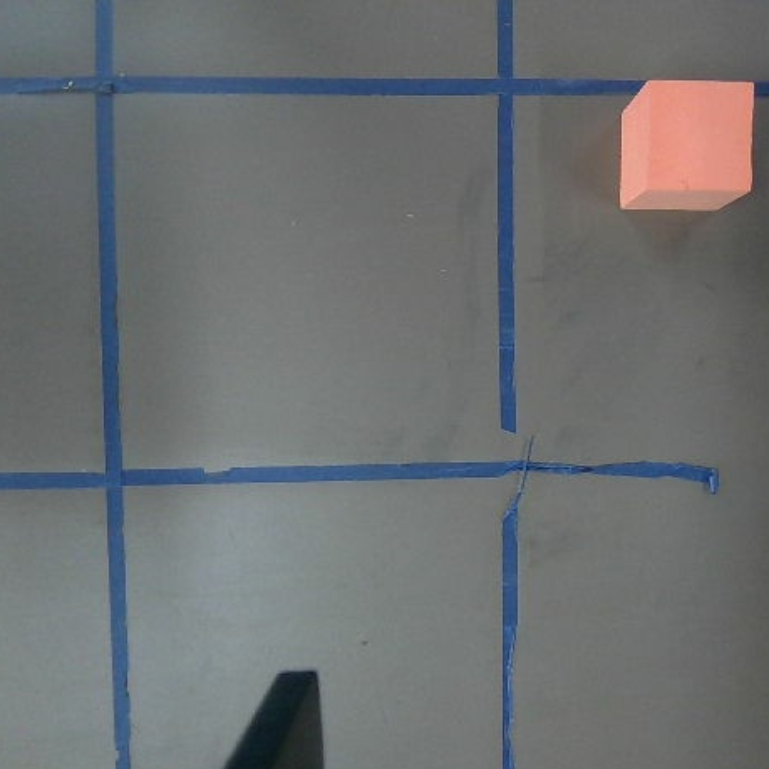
Input: Check whether the orange block lies right of the TCP.
[A] Yes
[B] No
Output: [A] Yes
Input: up or down, tool frame, gripper line to the orange block, how far
[A] down 181 millimetres
[B] up 181 millimetres
Output: [B] up 181 millimetres
Input: How far must you still advance to be level with the orange block?
[A] 291 millimetres
[B] 155 millimetres
Output: [A] 291 millimetres
